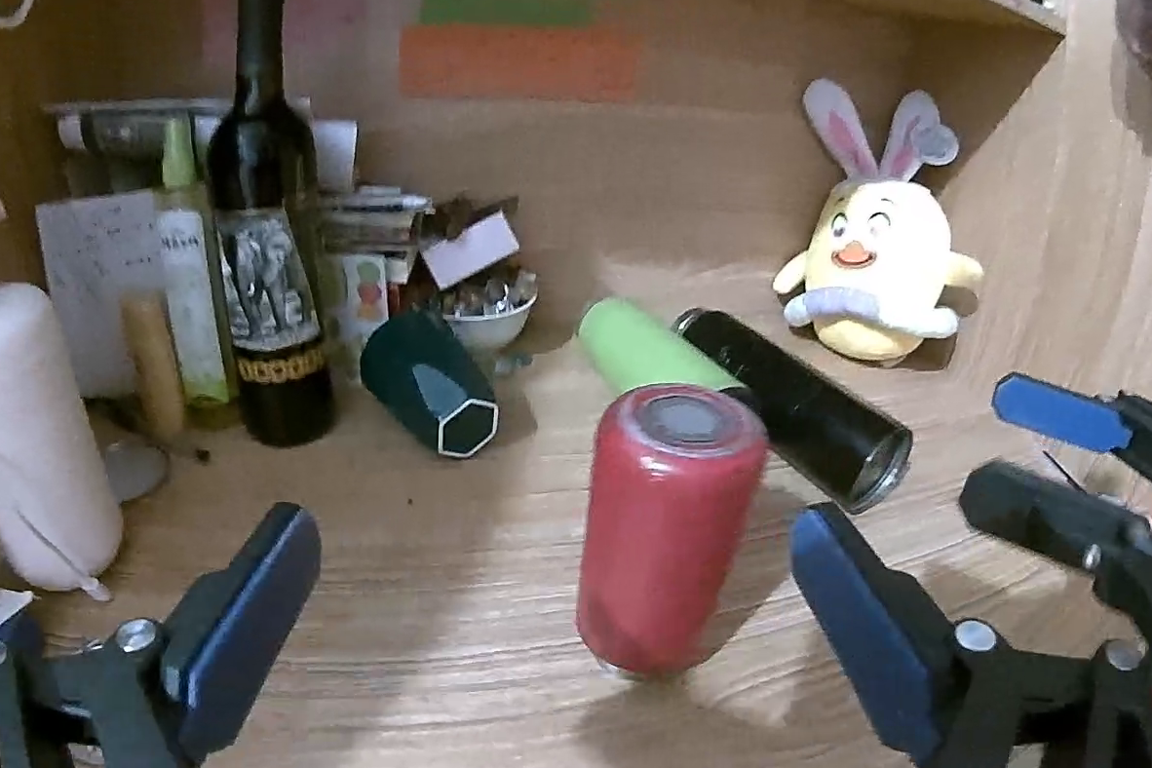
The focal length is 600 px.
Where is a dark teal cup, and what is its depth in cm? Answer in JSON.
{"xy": [433, 401], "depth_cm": 35.6}
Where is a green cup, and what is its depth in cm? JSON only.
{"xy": [650, 352], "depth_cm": 40.4}
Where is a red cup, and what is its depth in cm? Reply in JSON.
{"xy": [667, 527], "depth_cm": 18.3}
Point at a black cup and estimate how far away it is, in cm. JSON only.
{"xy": [796, 410], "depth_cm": 35.9}
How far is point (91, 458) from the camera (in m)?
0.237
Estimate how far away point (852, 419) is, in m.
0.334
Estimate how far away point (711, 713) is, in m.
0.217
